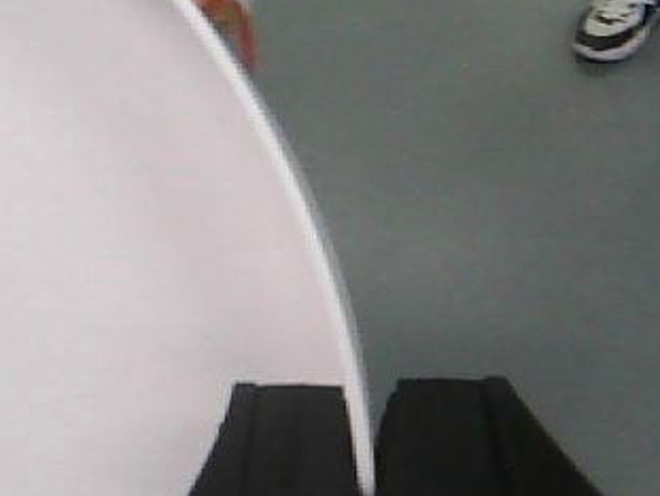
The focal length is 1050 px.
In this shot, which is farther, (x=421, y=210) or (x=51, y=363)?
(x=421, y=210)

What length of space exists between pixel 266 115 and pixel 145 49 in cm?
2.4

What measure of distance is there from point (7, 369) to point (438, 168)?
1435 mm

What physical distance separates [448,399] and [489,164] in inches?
58.23

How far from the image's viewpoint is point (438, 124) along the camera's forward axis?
1621mm

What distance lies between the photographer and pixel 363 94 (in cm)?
168.0

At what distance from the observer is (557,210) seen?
150.2 centimetres

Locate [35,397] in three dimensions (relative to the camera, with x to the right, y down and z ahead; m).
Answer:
(-0.043, 0.021, 0.155)

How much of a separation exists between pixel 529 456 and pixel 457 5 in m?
1.752

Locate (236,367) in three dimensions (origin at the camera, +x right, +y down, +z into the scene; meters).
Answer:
(-0.012, 0.016, 0.142)

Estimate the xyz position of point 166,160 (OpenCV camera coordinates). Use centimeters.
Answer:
(-2.2, -1.2, 14.0)

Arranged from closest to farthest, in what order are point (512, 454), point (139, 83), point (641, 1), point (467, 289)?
point (512, 454) → point (139, 83) → point (467, 289) → point (641, 1)

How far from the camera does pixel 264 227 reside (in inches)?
5.31

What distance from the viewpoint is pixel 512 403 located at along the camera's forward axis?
0.112 metres

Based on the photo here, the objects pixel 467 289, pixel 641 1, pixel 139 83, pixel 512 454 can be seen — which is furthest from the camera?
pixel 641 1

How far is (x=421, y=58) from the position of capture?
1715 mm

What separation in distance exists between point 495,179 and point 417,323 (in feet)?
0.905

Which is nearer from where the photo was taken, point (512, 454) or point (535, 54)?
point (512, 454)

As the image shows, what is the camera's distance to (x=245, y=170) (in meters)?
0.134

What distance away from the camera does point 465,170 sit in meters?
1.561

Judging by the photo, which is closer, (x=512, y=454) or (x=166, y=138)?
(x=512, y=454)

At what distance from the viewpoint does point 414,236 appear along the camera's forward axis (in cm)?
149.8

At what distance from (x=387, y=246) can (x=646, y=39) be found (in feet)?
1.944
